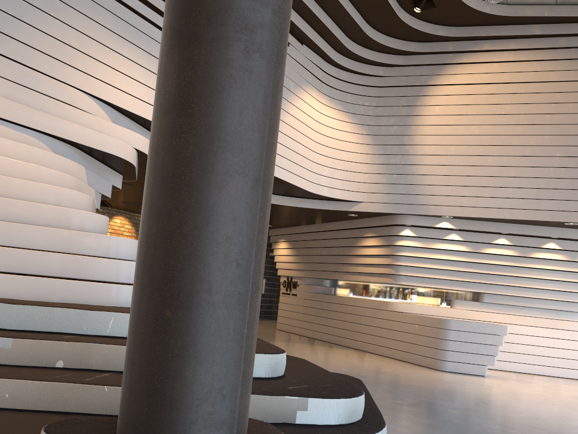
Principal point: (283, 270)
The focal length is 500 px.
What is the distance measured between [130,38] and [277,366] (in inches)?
157

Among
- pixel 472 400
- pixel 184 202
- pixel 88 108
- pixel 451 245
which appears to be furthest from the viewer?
pixel 451 245

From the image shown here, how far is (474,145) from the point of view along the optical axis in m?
8.70

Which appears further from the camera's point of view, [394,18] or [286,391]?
[394,18]

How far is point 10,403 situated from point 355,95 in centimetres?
820

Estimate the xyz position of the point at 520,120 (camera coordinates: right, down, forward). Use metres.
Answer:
(4.02, -2.56, 8.44)

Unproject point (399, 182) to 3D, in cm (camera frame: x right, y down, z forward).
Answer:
(212, -161, 903)

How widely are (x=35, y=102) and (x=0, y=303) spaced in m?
2.27

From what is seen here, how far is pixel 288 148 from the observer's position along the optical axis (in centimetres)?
814

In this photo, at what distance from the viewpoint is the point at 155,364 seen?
1.30 metres

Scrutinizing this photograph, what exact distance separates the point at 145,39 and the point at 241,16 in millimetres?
4755

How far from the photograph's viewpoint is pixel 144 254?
1.36 meters

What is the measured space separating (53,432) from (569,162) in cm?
890

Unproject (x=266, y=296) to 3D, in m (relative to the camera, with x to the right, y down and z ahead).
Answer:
(-0.46, 0.71, 13.97)

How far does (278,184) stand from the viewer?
8.46 m

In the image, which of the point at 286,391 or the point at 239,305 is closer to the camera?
the point at 239,305

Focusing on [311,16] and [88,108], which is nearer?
[88,108]

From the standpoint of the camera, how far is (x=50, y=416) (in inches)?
104

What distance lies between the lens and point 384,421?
129 inches

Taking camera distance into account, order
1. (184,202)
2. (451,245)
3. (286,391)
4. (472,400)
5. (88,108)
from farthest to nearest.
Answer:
(451,245), (472,400), (88,108), (286,391), (184,202)

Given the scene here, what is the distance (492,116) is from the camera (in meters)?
8.59

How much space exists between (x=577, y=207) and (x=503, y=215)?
3.60 feet

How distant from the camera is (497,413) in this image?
5.61 m
